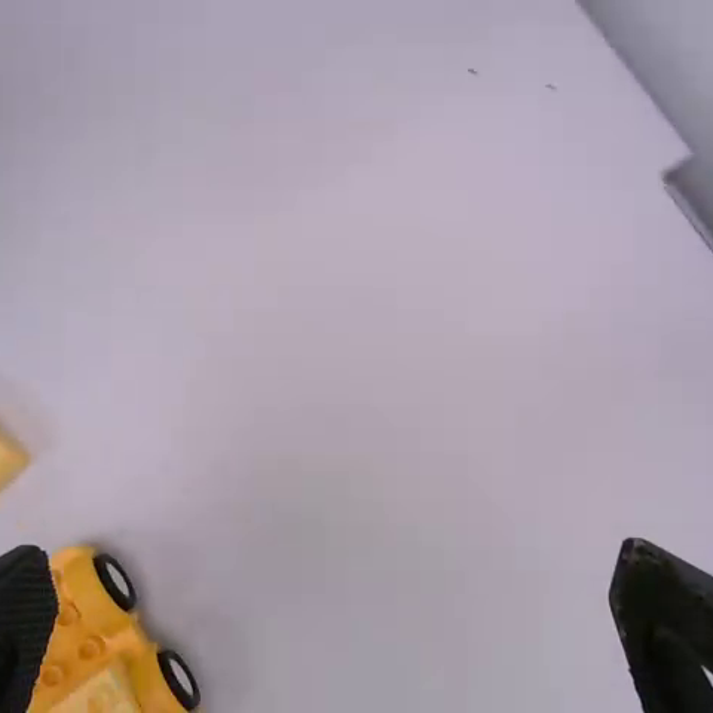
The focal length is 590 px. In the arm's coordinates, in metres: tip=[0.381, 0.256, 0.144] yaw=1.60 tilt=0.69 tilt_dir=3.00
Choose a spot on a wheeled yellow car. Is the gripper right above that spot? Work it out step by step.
Wheeled yellow car: pixel (88, 635)
Where the gripper would land: (278, 524)
Gap right in the image ≈ -0.074 m
Gap up in the image ≈ -0.040 m
Image right, in the arm's axes = (cos(yaw), sin(yaw)) = (cos(1.60), sin(1.60)) = (-0.029, 1.000)
Image up, in the arm's axes = (-sin(yaw), cos(yaw)) = (-1.000, -0.029)
Move = gap right × image right + gap up × image up = -0.074 × (-0.029, 1.000) + (-0.040) × (-1.000, -0.029) = (0.042, -0.073) m
Target = tip + move = (0.381, 0.256) + (0.042, -0.073) = (0.423, 0.183) m
Length of the move = √(0.042² + (-0.073)²) = 0.084 m
Lined up (within 0.02 m)? 0.084 ≥ 0.02, so no
